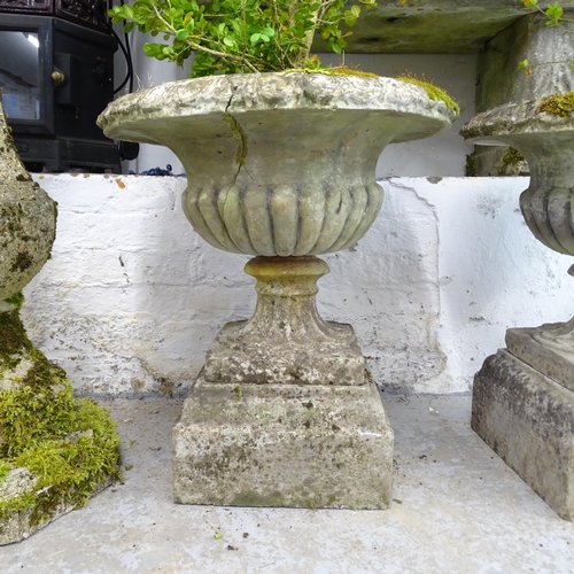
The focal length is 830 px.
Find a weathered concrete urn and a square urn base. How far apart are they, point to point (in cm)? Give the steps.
Weathered concrete urn: pixel (281, 217), depth ~ 135.7 cm
Square urn base: pixel (284, 447), depth ~ 138.9 cm
Gap in the image plane ~ 38.0 cm
Depth gap = 138.9 - 135.7 = 3.2 cm
Distance = sqrt(gap in the image plane**2 + depth gap**2) = sqrt(38.0**2 + 3.2**2) = 38.1 cm
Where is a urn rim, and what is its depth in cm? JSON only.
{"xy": [269, 95], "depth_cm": 121.0}
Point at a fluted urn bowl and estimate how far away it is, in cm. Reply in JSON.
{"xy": [280, 152], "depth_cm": 134.0}
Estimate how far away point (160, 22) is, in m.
1.39
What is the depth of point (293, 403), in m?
1.42
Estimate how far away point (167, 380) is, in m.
1.91
